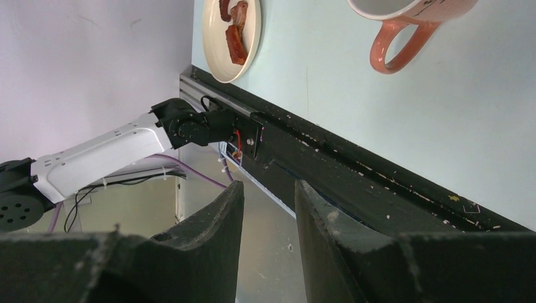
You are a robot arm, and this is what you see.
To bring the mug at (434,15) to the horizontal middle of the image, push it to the left.
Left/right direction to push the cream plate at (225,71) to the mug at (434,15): right.
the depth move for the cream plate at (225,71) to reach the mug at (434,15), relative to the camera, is closer
